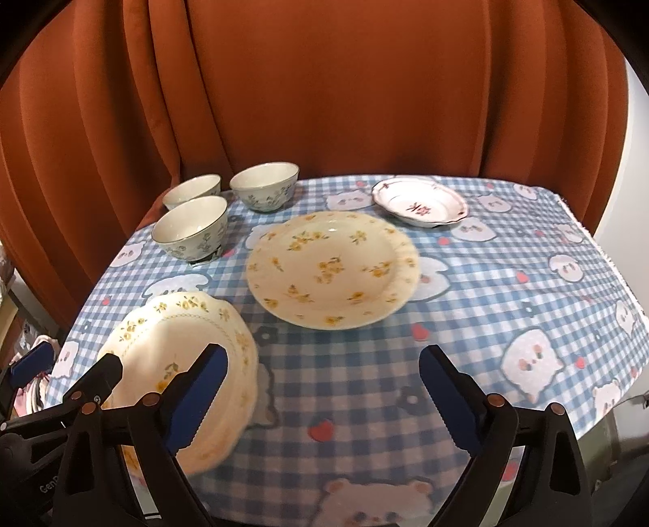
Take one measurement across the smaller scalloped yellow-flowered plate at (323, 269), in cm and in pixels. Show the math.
Actual size ≈ 19.6 cm
Edges: (246, 270), (419, 270)
Size in pixels = 419 - 246 = 173 px
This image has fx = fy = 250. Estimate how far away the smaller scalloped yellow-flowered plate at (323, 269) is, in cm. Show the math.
Distance = focal length * actual size / size in pixels = 250 * 19.6 / 173 = 28.3 cm
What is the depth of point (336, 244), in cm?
34.2
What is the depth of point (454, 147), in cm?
46.1
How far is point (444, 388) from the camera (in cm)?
8.1
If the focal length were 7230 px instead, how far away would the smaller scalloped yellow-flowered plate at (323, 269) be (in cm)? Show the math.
Distance = focal length * actual size / size in pixels = 7230 * 19.6 / 173 = 819.1 cm
